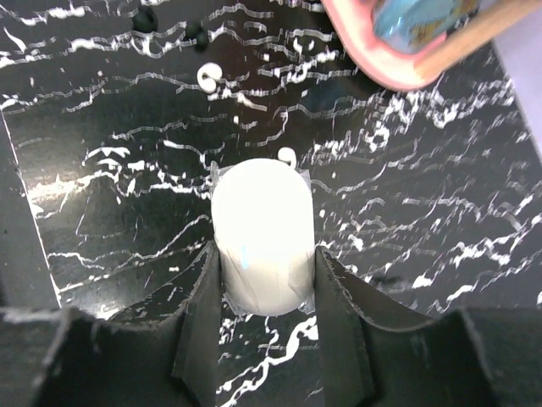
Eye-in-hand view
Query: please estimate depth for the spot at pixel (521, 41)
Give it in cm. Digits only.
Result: 53.2
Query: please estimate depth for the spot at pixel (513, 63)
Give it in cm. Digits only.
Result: 54.9
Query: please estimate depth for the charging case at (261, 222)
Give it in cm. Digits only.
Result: 12.1
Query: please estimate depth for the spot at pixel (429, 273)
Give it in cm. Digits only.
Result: 40.7
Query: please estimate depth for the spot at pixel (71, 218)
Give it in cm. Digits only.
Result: 27.3
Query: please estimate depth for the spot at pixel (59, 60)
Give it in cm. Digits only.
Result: 29.2
